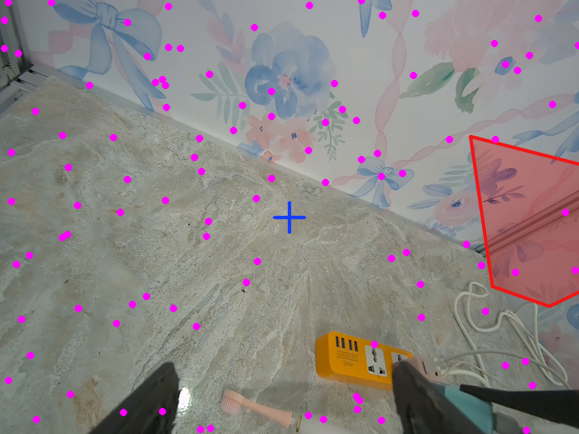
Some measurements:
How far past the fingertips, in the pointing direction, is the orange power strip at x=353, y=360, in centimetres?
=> ~16.2 centimeters
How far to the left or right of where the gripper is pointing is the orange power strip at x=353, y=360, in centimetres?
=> 8.7 centimeters to the right
